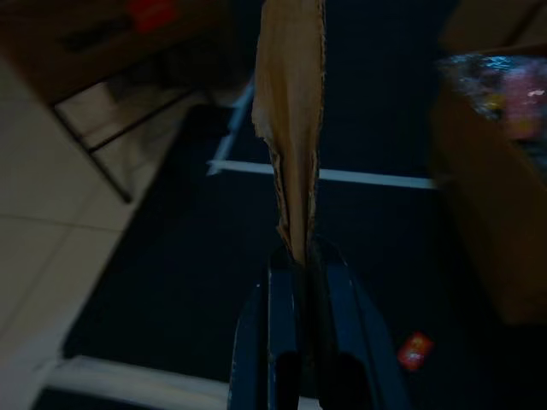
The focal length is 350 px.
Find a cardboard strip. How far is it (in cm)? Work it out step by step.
Position in the image: (291, 112)
Edge pixels: (255, 127), (318, 132)
Apparent size = sqrt((318 - 255)^2 + (132 - 127)^2) = 63 px
Physical size ≈ 1.9 cm
Depth = focal length * physical size / apparent size = 350 * 1.9 / 63 = 10.6 cm
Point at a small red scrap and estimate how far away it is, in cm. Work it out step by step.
Position in the image: (414, 348)
Edge pixels: (404, 367), (425, 336)
Apparent size = sqrt((425 - 404)^2 + (367 - 336)^2) = 37 px
Physical size ≈ 7.8 cm
Depth = focal length * physical size / apparent size = 350 * 7.8 / 37 = 73.8 cm
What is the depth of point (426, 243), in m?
0.846
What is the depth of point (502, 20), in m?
0.977
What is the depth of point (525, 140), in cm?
59.1
